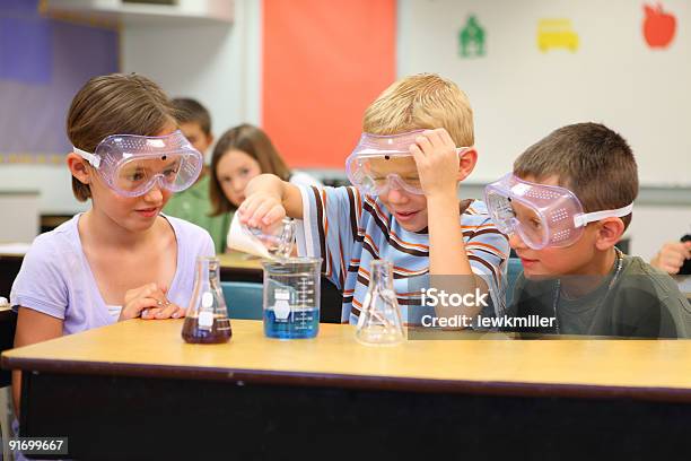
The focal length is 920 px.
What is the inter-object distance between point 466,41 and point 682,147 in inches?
59.9

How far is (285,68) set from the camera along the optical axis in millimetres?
6598

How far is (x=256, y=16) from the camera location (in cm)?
664

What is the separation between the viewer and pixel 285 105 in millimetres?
6633

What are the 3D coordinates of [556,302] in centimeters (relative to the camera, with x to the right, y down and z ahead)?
(40, 14, 176)

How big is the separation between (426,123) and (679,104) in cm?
406

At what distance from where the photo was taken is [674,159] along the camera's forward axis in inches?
223

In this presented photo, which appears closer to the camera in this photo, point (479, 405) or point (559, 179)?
point (479, 405)

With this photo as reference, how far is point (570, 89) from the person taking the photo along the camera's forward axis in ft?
19.1

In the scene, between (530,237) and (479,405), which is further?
(530,237)

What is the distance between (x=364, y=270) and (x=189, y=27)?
514 cm

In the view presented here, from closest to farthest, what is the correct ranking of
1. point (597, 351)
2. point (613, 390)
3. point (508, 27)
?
point (613, 390) < point (597, 351) < point (508, 27)

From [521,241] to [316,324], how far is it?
51 centimetres

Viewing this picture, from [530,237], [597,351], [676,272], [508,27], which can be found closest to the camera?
[597,351]

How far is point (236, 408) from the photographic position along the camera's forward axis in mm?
1468

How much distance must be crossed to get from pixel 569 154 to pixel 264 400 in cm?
98

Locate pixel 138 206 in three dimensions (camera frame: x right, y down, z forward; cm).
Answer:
(-49, -6, 216)

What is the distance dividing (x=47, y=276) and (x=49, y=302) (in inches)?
2.6

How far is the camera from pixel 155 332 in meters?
1.77

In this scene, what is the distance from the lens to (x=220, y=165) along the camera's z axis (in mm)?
4402

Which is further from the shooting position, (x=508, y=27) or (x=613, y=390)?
(x=508, y=27)

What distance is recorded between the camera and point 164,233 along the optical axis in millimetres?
2324

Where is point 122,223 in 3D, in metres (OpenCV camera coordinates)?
(-0.54, -0.02, 2.20)
